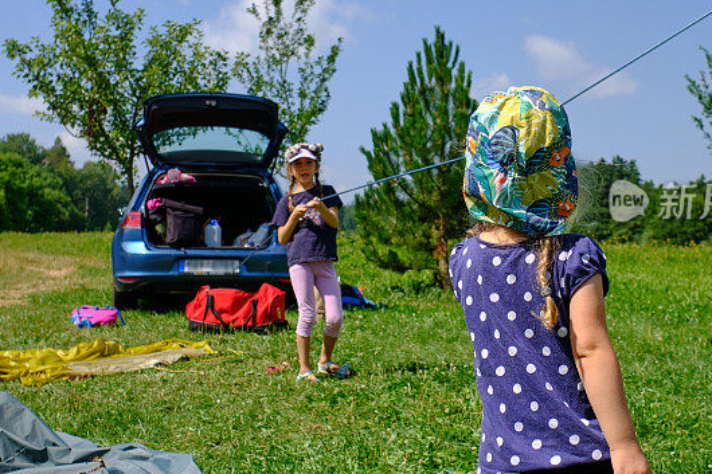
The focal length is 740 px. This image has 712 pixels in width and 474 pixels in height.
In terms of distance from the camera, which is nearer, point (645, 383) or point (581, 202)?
point (581, 202)

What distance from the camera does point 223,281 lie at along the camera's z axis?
7828 mm

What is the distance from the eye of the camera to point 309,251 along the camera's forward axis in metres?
5.20

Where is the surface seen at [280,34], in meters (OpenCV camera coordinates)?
(-1.60, -4.29, 15.60)

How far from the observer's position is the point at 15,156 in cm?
7759

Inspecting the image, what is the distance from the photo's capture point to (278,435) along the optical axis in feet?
13.1

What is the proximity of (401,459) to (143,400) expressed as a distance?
197 centimetres

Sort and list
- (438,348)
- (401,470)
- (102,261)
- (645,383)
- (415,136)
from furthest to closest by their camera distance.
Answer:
1. (102,261)
2. (415,136)
3. (438,348)
4. (645,383)
5. (401,470)

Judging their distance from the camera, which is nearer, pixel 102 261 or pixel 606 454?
pixel 606 454

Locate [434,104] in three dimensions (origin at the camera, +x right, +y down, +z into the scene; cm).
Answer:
(104, -176, 974)

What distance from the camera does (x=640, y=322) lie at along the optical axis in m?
8.04

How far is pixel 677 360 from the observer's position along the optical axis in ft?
19.8

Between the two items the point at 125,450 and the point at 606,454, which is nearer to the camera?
the point at 606,454

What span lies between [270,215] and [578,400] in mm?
7131

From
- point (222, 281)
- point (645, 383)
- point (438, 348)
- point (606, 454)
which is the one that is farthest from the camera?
point (222, 281)

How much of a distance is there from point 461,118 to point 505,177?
7.94 m

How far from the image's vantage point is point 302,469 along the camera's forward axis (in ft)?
11.3

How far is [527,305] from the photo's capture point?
173cm

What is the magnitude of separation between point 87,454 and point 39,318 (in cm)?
535

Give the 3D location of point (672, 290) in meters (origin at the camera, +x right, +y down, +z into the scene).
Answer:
(4.66, 0.79, 10.94)

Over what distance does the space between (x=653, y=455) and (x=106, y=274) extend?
40.7 ft

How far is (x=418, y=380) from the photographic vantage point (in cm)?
497

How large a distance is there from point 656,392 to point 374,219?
6.07 meters
